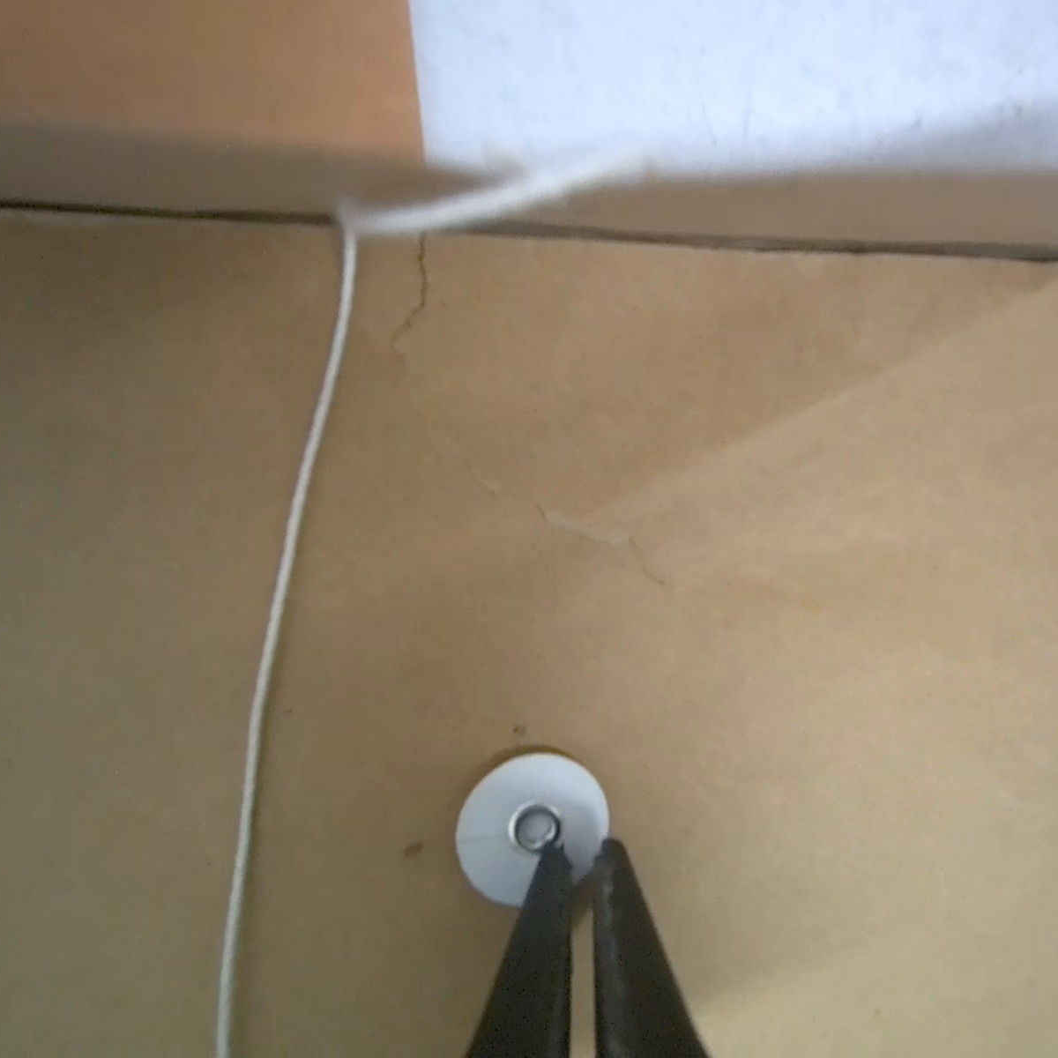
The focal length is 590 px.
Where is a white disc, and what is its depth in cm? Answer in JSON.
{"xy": [500, 842], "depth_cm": 9.4}
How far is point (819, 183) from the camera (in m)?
0.10
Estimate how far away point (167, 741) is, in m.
0.09
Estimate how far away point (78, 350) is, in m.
0.09
